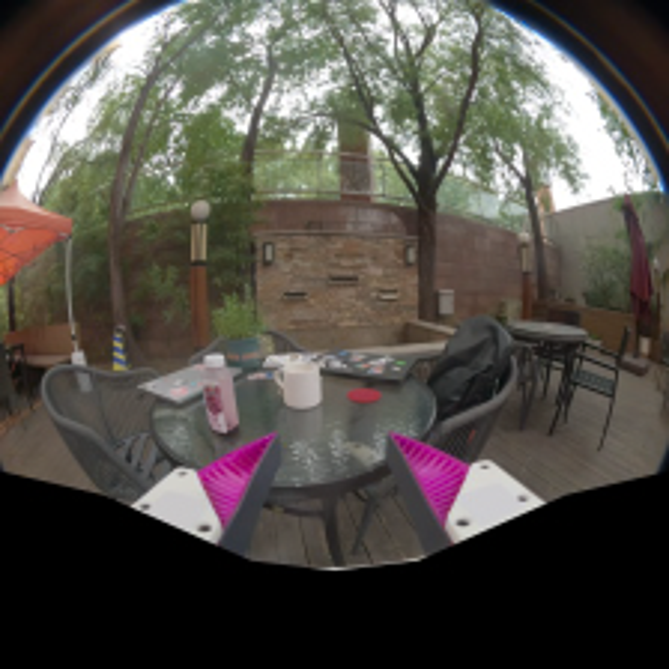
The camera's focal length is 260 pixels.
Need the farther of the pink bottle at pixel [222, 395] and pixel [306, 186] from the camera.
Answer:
pixel [306, 186]
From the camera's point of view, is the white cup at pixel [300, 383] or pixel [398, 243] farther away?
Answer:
pixel [398, 243]
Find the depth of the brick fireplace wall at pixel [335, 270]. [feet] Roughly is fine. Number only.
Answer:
12
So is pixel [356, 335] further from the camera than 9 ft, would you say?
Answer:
Yes.
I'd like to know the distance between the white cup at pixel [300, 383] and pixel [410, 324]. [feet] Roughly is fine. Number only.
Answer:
12
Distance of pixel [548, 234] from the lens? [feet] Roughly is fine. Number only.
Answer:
13
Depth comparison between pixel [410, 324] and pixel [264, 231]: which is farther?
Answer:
pixel [410, 324]
